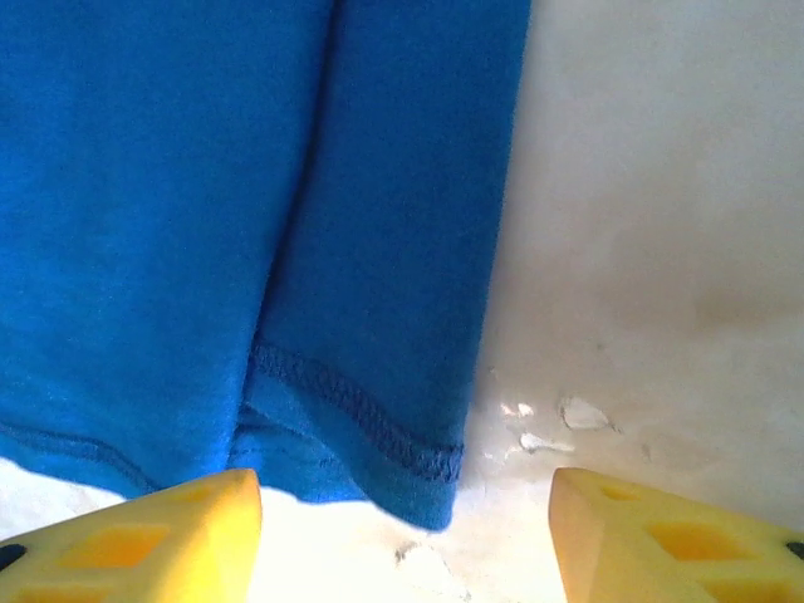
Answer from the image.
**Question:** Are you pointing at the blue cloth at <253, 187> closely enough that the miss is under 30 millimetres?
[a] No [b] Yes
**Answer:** [a] No

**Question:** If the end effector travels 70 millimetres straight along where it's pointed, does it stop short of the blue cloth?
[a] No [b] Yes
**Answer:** [a] No

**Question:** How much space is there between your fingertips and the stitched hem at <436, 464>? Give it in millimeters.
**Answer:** 9 millimetres.

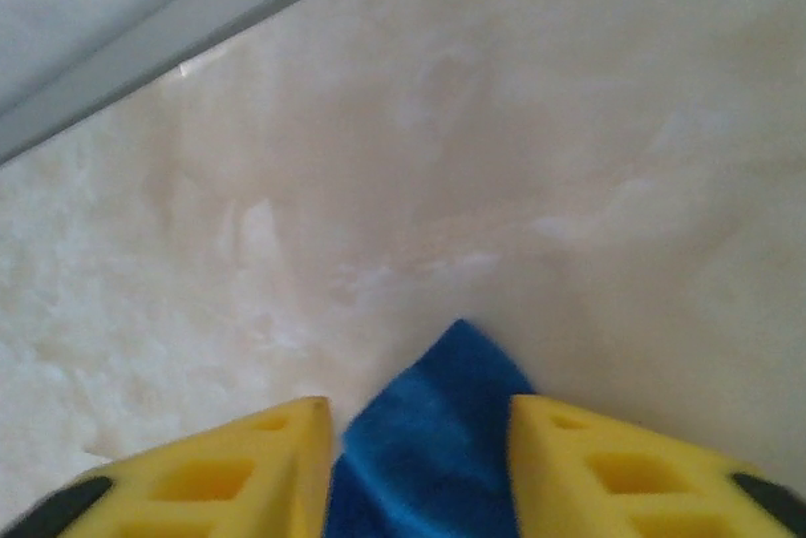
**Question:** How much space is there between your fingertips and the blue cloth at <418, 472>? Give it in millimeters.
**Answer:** 12 millimetres.

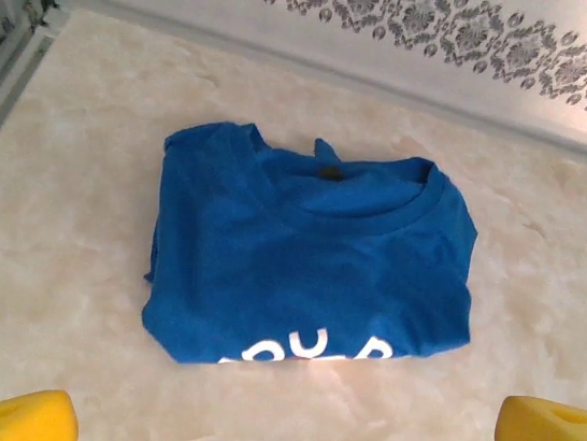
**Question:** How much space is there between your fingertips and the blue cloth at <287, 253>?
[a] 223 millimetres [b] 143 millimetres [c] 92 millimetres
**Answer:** [a] 223 millimetres

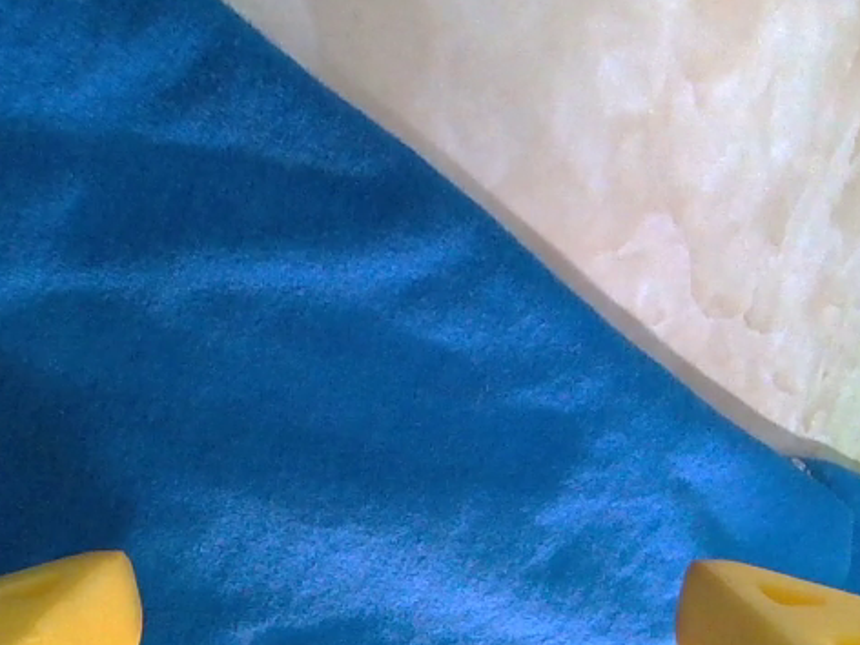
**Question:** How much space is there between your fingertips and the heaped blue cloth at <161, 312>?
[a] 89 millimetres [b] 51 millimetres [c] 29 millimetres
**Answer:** [b] 51 millimetres

